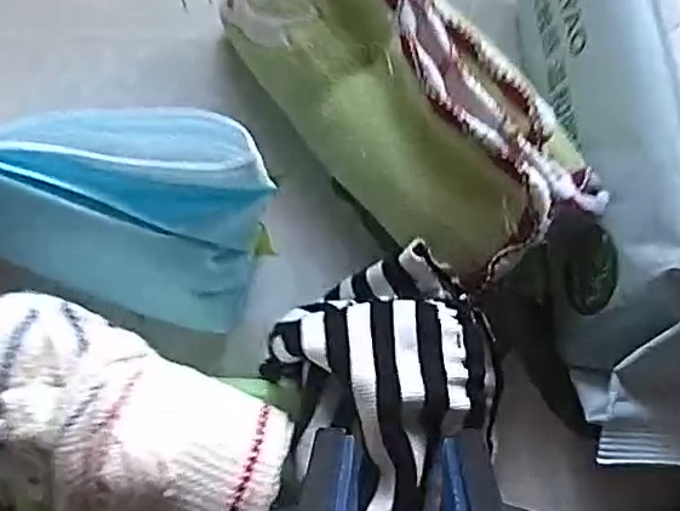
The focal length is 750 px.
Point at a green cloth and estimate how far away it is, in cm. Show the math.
Pixel: (338, 75)
Endpoints: (319, 161), (420, 85)
Apparent span = sqrt((420 - 319)^2 + (161 - 85)^2) = 126 px
Physical span ≈ 3.4 cm
Distance = focal length * physical span / apparent span = 750 * 3.4 / 126 = 20.2 cm
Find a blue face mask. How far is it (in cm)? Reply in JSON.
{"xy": [137, 208], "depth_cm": 16.9}
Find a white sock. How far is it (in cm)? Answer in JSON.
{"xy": [137, 448], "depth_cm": 13.9}
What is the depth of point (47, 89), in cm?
20.0
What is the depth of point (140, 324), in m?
0.188
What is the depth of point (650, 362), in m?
0.178
